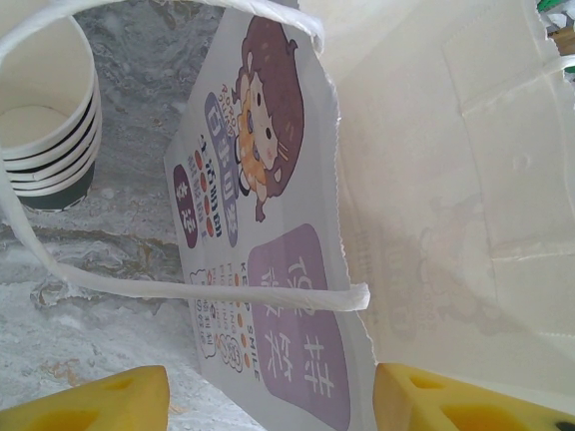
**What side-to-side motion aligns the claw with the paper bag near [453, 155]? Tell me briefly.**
101 mm right, approximately.

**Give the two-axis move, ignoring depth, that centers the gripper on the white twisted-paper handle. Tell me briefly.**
20 mm right and 17 mm up in the gripper's frame.

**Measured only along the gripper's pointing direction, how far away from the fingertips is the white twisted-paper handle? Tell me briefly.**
Around 11 mm to go.

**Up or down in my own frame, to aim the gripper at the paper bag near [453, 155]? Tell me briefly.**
Move up.

